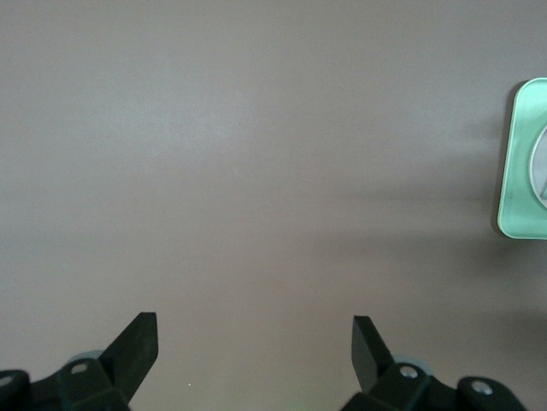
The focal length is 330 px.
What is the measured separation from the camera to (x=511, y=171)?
55.7 cm

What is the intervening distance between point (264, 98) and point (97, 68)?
11.34 inches

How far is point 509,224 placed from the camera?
572mm

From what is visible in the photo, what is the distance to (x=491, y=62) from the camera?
21.16 inches

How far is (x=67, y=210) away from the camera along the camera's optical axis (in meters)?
0.599

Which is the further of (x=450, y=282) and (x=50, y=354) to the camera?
(x=50, y=354)

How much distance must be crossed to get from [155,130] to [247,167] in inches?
6.76

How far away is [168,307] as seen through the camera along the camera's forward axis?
2.043 feet

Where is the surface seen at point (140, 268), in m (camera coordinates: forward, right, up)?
(0.612, -0.251, -0.110)

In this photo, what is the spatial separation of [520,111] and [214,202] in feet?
1.752

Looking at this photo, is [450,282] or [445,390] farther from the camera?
[450,282]

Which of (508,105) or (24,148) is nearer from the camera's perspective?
(508,105)

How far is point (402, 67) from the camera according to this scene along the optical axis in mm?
543

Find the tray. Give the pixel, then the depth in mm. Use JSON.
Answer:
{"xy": [521, 171], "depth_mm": 557}

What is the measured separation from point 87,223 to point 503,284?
0.766 m

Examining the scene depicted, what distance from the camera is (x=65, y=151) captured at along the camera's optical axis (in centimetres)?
58.2

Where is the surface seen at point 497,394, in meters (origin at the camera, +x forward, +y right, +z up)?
(0.094, 0.063, -0.053)

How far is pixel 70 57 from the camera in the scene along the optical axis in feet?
1.824
